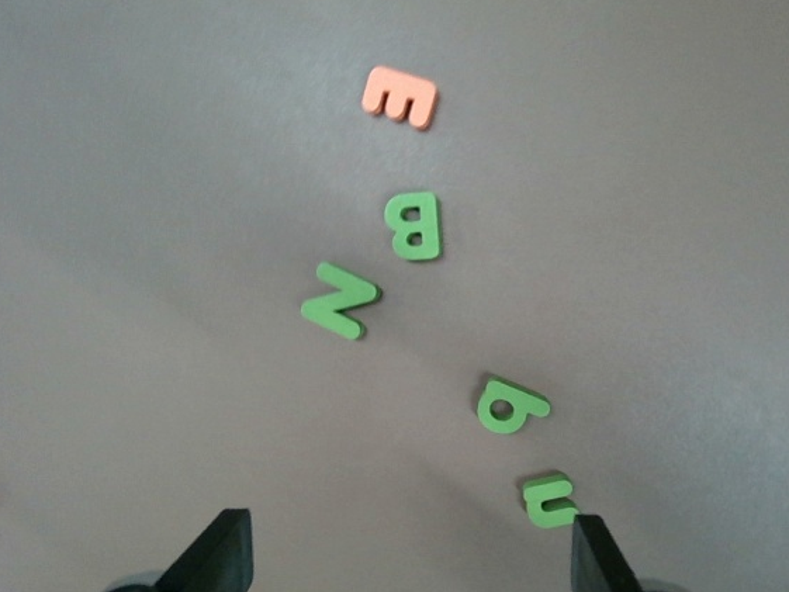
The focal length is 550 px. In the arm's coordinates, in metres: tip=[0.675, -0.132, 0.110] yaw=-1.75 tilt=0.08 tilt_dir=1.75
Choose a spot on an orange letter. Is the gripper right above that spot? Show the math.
Orange letter: at (394, 92)
Where the gripper would land: (444, 429)
Error right in the picture ≈ -0.018 m
Error up in the picture ≈ 0.162 m
Picture right, in the arm's axes = (cos(yaw), sin(yaw)) = (cos(-1.75), sin(-1.75)) = (-0.178, -0.984)
Picture up, in the arm's axes = (-sin(yaw), cos(yaw)) = (0.984, -0.178)
Move = error right * picture right + error up * picture up = -0.018 * (-0.178, -0.984) + 0.162 * (0.984, -0.178) = (0.163, -0.011) m
Goal = tip + move = (0.675, -0.132) + (0.163, -0.011) = (0.838, -0.143) m
Length of the move = sqrt(0.163^2 + (-0.011)^2) = 0.163 m
Lined up (within 0.02 m)? 0.163 >= 0.02, so no
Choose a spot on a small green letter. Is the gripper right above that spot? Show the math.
Small green letter: at (417, 236)
Where the gripper would land: (444, 429)
Error right in the picture ≈ -0.011 m
Error up in the picture ≈ 0.097 m
Picture right, in the arm's axes = (cos(yaw), sin(yaw)) = (cos(-1.75), sin(-1.75)) = (-0.178, -0.984)
Picture up, in the arm's axes = (-sin(yaw), cos(yaw)) = (0.984, -0.178)
Move = error right * picture right + error up * picture up = -0.011 * (-0.178, -0.984) + 0.097 * (0.984, -0.178) = (0.097, -0.006) m
Goal = tip + move = (0.675, -0.132) + (0.097, -0.006) = (0.772, -0.138) m
Length of the move = sqrt(0.097^2 + (-0.006)^2) = 0.097 m
Lined up (within 0.02 m)? 0.097 >= 0.02, so no
